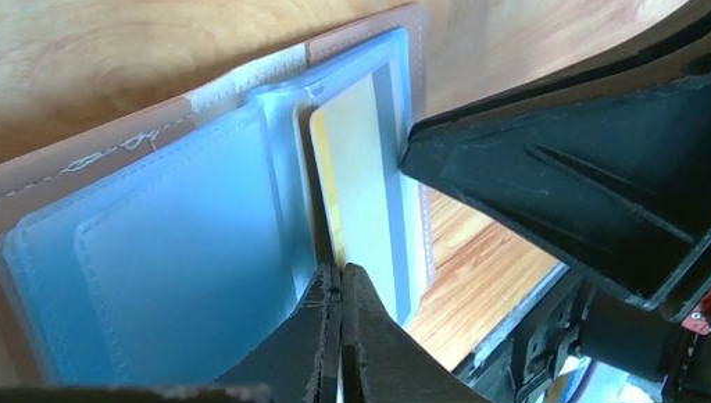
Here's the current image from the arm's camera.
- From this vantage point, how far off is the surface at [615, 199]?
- 0.160 m
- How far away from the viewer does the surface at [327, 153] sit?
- 0.148 m
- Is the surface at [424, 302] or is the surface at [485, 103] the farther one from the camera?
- the surface at [424, 302]
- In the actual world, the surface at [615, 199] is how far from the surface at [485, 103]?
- 0.045 m
